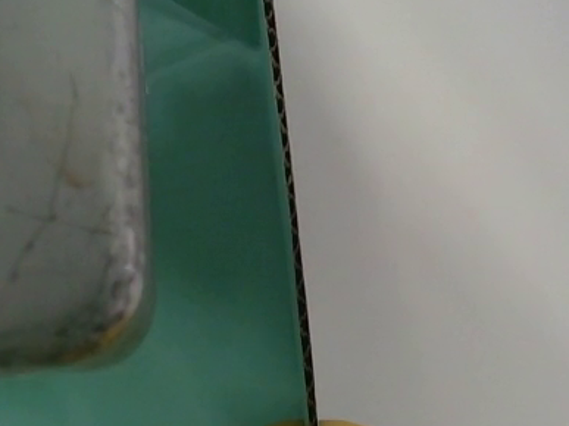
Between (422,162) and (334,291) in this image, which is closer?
(334,291)

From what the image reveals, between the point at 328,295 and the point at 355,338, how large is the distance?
0.021 m

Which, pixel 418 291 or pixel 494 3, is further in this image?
pixel 494 3

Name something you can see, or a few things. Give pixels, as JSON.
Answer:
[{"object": "upright teal panel", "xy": [215, 248]}]

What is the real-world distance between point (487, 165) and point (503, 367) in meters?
0.108

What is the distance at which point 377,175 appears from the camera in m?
0.270

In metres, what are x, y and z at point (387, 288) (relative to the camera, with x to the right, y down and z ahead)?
(0.046, 0.034, 0.253)

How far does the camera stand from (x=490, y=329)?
0.903 feet

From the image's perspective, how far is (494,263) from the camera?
29.0 cm

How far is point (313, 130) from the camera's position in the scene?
0.260 metres

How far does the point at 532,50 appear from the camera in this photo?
36.3 centimetres

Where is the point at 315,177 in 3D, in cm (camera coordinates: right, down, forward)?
(1.4, -1.6, 25.3)

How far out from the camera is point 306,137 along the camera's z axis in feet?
0.841

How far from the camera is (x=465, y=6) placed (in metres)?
0.341

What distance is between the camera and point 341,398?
0.227 meters

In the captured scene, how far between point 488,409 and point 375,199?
0.366 ft

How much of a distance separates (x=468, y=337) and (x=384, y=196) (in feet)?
0.256

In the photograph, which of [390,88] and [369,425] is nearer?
[369,425]
